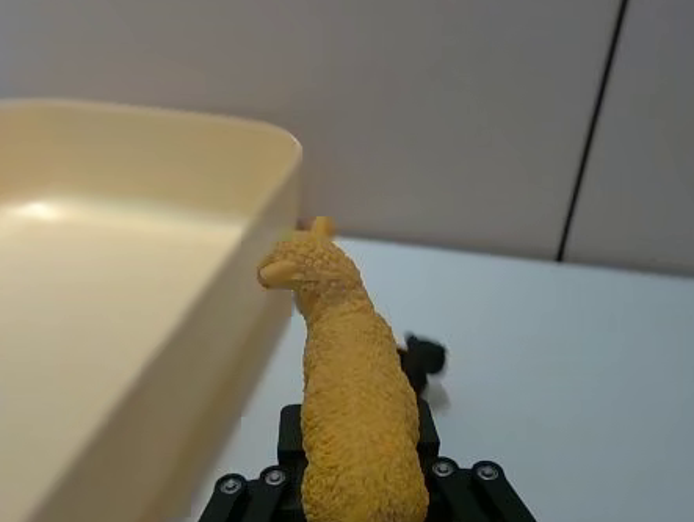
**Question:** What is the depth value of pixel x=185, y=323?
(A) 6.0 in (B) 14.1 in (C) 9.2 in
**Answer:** C

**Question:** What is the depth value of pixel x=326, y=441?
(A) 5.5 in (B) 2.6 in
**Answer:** A

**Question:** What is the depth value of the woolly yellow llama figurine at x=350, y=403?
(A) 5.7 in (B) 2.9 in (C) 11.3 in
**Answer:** A

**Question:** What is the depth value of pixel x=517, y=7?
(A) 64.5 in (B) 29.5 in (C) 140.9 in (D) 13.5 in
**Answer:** D

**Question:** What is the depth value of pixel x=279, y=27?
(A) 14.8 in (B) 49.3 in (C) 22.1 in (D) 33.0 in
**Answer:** A

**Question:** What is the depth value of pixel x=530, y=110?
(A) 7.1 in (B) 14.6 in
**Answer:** B

